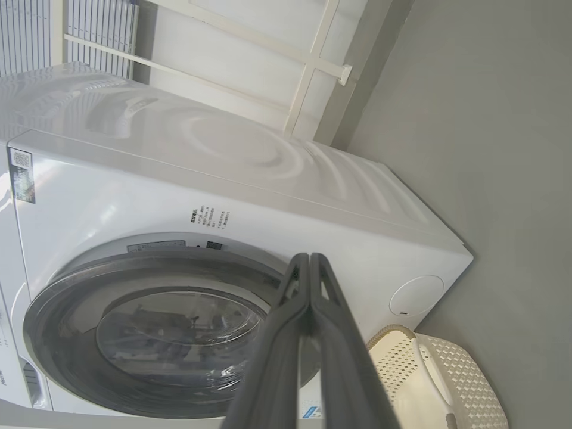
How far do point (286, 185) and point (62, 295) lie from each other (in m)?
0.355

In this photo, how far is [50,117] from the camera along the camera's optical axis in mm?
449

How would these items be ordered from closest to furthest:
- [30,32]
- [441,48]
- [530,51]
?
[530,51]
[441,48]
[30,32]

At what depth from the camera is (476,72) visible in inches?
25.64

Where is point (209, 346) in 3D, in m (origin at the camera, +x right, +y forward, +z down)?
(-0.151, 0.566, 0.260)

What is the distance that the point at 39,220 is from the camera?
39.8 centimetres

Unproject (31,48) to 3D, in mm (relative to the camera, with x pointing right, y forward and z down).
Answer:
(-984, 1194, -643)

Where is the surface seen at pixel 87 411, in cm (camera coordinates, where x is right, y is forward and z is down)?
(-40.0, 56.7, 39.6)

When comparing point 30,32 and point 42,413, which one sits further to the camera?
point 30,32

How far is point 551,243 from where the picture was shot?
1.338 ft

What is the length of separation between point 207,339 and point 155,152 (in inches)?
13.69

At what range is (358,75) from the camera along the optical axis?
112.7 cm

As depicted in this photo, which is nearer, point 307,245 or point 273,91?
point 307,245

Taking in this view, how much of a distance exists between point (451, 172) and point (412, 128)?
0.238 metres

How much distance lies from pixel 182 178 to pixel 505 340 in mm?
549

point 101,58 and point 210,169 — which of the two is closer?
point 210,169

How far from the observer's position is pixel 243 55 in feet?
3.950

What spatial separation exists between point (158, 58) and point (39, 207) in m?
1.004

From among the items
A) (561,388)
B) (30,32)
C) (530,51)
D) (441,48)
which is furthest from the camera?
(30,32)

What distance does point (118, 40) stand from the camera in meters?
1.188

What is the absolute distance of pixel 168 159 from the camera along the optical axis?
0.447 m

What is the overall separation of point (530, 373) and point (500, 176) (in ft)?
1.100

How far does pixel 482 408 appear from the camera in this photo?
38.9cm
